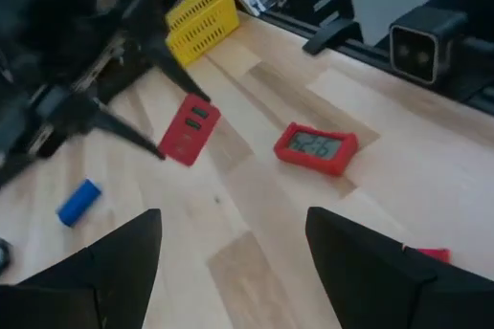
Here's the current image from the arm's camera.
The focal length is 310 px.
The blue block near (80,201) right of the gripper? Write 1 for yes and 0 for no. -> 0
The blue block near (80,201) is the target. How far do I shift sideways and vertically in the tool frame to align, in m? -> 0.181 m to the left; 0.126 m down.
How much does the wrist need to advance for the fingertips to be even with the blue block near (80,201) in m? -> 0.271 m.
